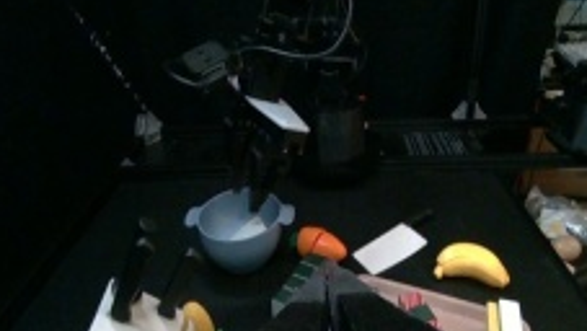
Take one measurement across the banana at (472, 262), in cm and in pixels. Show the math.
Real span ≈ 7.8 cm
Endpoints: (438, 257), (504, 268)
Span in the image = √((504 − 438)² + (268 − 257)²) = 67 px
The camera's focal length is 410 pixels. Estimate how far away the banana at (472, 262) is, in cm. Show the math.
Depth = focal length × real span ÷ span in the image = 410 × 7.8 ÷ 67 = 47.7 cm
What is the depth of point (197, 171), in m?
0.731
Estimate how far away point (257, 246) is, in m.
0.501
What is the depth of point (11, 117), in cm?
54.2
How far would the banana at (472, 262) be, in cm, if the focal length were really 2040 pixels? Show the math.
Depth = focal length × real span ÷ span in the image = 2040 × 7.8 ÷ 67 = 237.5 cm
